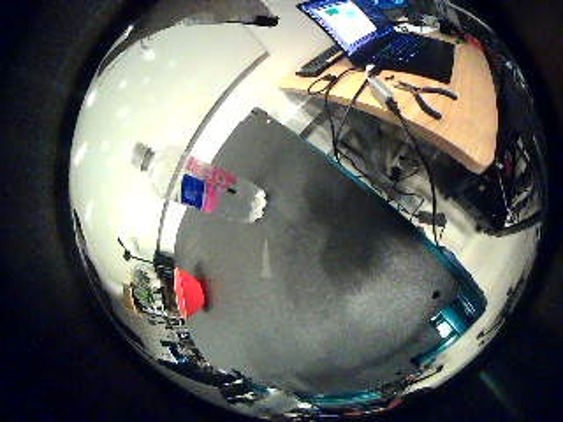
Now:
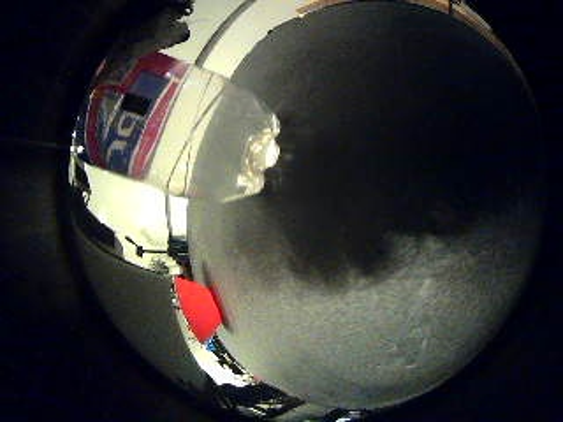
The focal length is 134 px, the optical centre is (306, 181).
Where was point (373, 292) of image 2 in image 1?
[256, 245]
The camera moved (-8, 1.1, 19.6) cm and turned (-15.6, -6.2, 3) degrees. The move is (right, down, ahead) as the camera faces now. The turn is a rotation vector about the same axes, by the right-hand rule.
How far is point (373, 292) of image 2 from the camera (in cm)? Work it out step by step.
Same point in image 1: (256, 245)
Lens distortion: too large to triangulate
Depth by eye ≈ 3.6 cm
